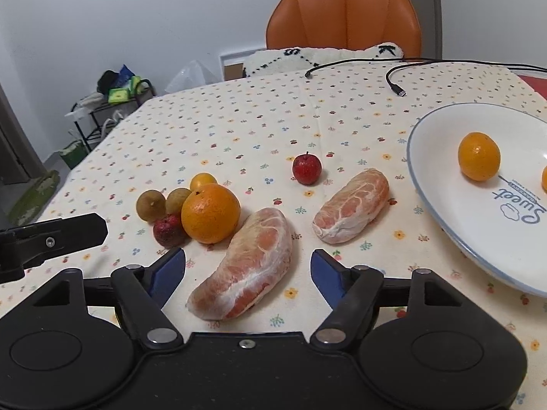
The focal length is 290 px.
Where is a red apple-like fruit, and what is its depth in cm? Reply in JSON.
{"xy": [307, 168], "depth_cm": 22.7}
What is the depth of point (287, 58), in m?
0.764
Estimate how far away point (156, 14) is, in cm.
149.6
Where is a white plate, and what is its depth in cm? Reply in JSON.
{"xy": [427, 176], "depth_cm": 17.3}
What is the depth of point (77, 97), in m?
1.927
